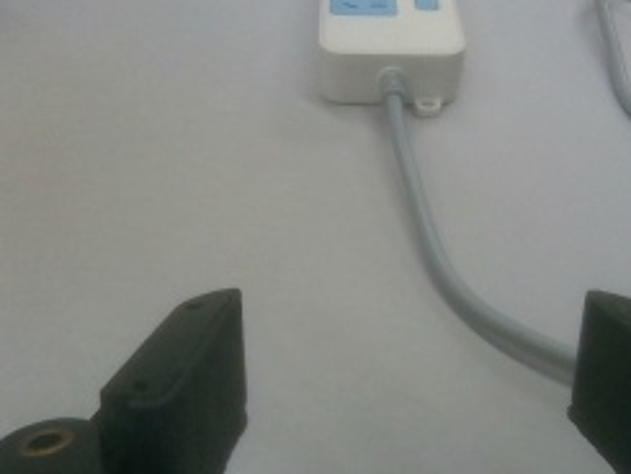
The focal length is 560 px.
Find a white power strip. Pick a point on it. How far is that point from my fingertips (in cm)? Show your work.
Where the fingertips would meet: pixel (403, 321), depth ≈ 11.2 cm
White power strip: pixel (390, 21), depth ≈ 27.5 cm
Ahead = object depth − fingertip depth = 27.5 − 11.2 = 16.3 cm
Right of the fingertips ≈ 0.6 cm
Down from the fingertips ≈ -13.8 cm
Total distance = √(ahead² + right² + down²) = √(16.3² + 0.6² + (-13.8)²) = 21.4 cm
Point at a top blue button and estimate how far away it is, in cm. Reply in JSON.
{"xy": [423, 6], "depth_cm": 28.6}
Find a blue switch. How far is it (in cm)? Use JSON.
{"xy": [346, 6], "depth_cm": 28.3}
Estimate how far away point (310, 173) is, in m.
0.250
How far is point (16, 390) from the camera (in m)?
0.184
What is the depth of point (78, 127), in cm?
26.6
